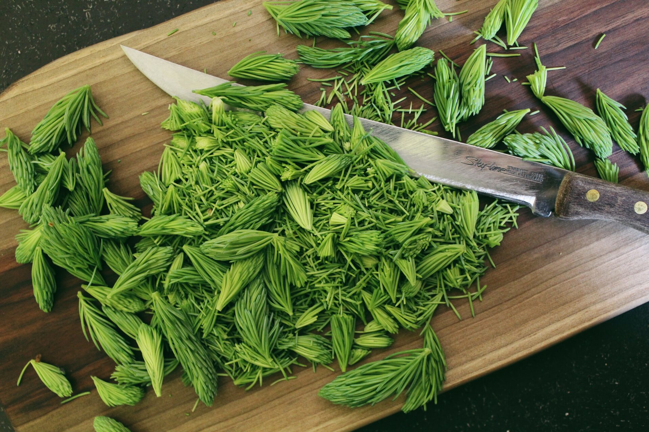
The scattered spruce tip near [574, 115] length? Answer in millimetres. A rough figure will do. Format: JSON
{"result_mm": 54}
Can you estimate how far the scattered spruce tip near [574, 115] is from the green spruce tip near [186, 348]? Answer in millimetres. A rough figure will do. Format: JSON
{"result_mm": 214}
Guess how far the scattered spruce tip near [574, 115] is from the lens. Answer in millimetres. A rough figure will do. Format: JSON
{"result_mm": 283}
Longest visible extent of the green spruce tip near [186, 348]? Answer in millimetres. A rough figure will do. Format: JSON
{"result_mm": 57}
What's the range from the camera to the green spruce tip near [186, 348]? Answer in millimetres. A rough figure will do. Format: JSON
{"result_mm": 274}
